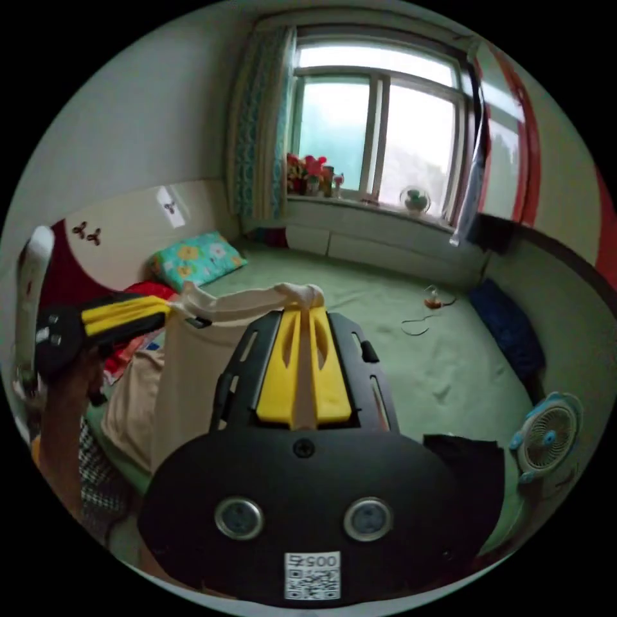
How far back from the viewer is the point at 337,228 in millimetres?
1300

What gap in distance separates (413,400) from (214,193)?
176.6cm

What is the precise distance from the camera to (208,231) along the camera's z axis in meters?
1.181

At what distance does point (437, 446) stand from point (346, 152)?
1883 millimetres

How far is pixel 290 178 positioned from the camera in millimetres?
1202

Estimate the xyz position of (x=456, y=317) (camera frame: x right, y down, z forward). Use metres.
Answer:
(0.873, 0.030, 0.870)

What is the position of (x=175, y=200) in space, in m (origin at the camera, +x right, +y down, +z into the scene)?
(-0.879, -0.728, 0.842)

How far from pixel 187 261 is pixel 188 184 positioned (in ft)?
2.087

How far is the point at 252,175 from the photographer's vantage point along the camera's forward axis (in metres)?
1.132

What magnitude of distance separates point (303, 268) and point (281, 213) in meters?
0.528

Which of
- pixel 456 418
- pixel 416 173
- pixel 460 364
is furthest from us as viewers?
pixel 416 173

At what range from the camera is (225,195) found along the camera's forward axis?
1.249m

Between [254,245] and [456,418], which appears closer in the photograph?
[456,418]

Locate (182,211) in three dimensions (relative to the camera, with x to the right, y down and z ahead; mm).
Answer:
(-861, -676, 914)

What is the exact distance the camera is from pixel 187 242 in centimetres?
89.7

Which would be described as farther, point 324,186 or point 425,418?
point 324,186

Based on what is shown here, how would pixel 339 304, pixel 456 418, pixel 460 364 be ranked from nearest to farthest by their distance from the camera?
pixel 456 418
pixel 460 364
pixel 339 304

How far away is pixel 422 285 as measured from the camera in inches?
46.32

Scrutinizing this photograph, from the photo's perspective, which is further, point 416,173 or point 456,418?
point 416,173

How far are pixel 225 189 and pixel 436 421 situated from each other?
1.952m

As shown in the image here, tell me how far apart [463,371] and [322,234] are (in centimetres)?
129.0

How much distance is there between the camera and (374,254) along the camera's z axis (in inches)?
51.87

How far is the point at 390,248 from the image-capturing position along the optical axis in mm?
1253
